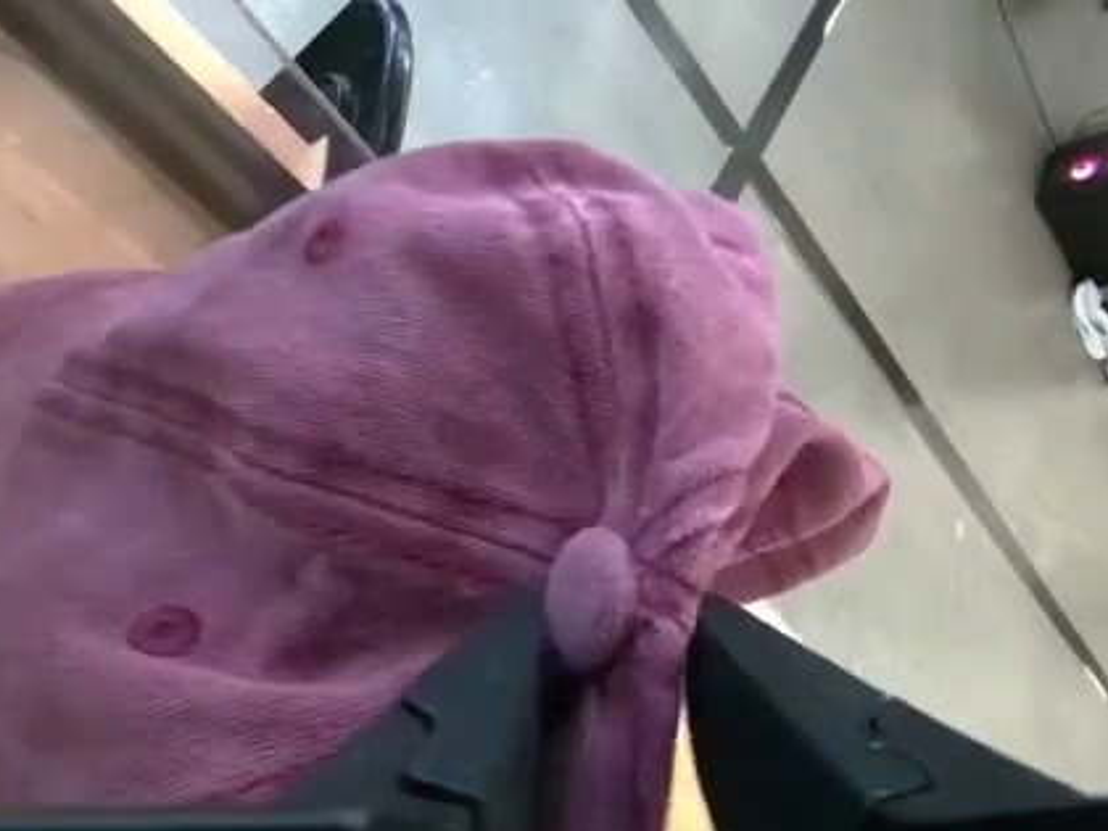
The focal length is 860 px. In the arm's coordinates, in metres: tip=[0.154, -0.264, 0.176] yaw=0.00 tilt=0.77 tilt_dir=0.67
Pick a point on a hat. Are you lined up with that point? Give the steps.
Hat: at (502, 286)
Going straight down, the gripper lands at: (192, 583)
Offset right in the picture ≈ -0.013 m (measured parallel to the ground, though from here the point appears right of the landing spot)
Offset up in the picture ≈ 0.044 m
Picture right, in the arm's axes = (cos(yaw), sin(yaw)) = (cos(0.00), sin(0.00)) = (1.000, 0.000)
Picture up, in the arm's axes = (-sin(yaw), cos(yaw)) = (0.000, 1.000)
Move = offset right × picture right + offset up × picture up = -0.013 × (1.000, 0.000) + 0.044 × (0.000, 1.000) = (-0.013, 0.044) m
Goal = tip + move = (0.154, -0.264) + (-0.013, 0.044) = (0.141, -0.220) m
Distance to move = √((-0.013)² + 0.044²) = 0.046 m
Lined up (within 0.02 m)? 0.046 ≥ 0.02, so no
